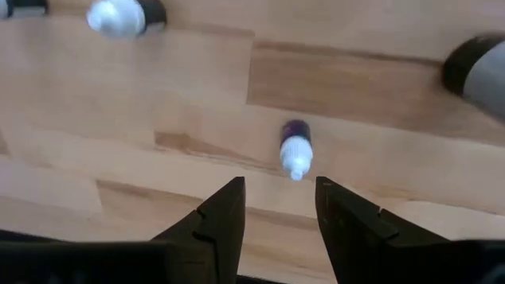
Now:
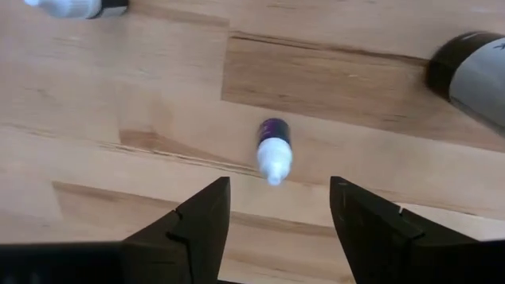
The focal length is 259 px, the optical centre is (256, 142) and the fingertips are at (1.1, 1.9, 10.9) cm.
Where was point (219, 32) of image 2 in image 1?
[245, 42]
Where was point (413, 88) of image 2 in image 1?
[429, 88]
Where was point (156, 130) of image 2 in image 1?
[188, 133]
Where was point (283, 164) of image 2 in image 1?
[304, 163]
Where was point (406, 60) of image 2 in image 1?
[422, 63]
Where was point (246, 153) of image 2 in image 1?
[270, 153]
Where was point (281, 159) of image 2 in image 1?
[302, 158]
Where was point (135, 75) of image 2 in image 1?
[170, 84]
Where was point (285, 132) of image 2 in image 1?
[306, 132]
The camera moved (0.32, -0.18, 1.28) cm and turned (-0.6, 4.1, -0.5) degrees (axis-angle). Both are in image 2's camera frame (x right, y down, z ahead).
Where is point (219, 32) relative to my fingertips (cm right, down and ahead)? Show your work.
In image 1: (245, 42)
Lens distortion: small
Corrected for the turn = (245, 42) rotated by (0.6, -4.1, 0.5) degrees = (227, 38)
Disparity in x = 227 - 219 = 8 px, too small to triangulate
Depth ~ 12.7 cm
Right of the camera = (x - centre x) * depth / focal length = (219 - 256) * 12.7 / 259 = -1.8 cm
Down from the camera = (y - centre y) * depth / focal length = (32 - 142) * 12.7 / 259 = -5.4 cm
Offset = (right, down, depth) - fingertips = (-1.8, -5.4, 12.7) - (1.1, 1.9, 10.9) = (-2.9, -7.3, 1.8) cm
If I closed now, would that point be between the fingertips? no
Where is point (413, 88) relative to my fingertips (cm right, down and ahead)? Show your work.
In image 1: (429, 88)
Lens distortion: small
Corrected for the turn = (429, 88) rotated by (0.6, -4.1, 0.5) degrees = (404, 89)
Disparity in x = 404 - 413 = -9 px, too small to triangulate
Depth ~ 13.5 cm
Right of the camera = (x - centre x) * depth / focal length = (413 - 256) * 13.5 / 259 = 8.2 cm
Down from the camera = (y - centre y) * depth / focal length = (88 - 142) * 13.5 / 259 = -2.8 cm
Offset = (right, down, depth) - fingertips = (8.2, -2.8, 13.5) - (1.1, 1.9, 10.9) = (7.1, -4.7, 2.6) cm
If I closed now, would that point be between the fingertips? no
